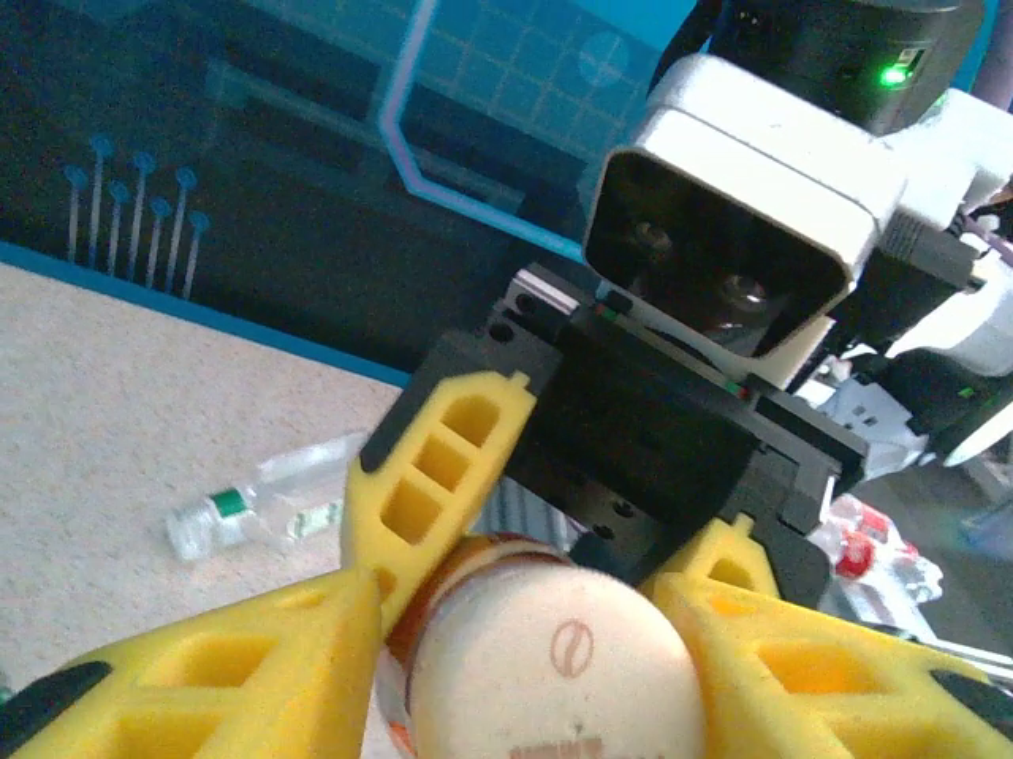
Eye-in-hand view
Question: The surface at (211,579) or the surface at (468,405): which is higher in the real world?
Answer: The surface at (468,405).

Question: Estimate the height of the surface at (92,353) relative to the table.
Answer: 0.0 cm.

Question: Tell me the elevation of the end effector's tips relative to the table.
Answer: 35.1 cm.

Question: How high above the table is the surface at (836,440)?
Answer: 37.0 cm.

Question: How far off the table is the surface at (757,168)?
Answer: 41.6 cm.

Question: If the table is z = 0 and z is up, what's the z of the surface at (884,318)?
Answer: 40.5 cm.

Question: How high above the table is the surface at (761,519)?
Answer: 35.9 cm.

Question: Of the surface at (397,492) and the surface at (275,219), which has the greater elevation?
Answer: The surface at (397,492).

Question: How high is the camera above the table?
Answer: 42.5 cm.

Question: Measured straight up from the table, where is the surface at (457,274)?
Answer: 13.5 cm.

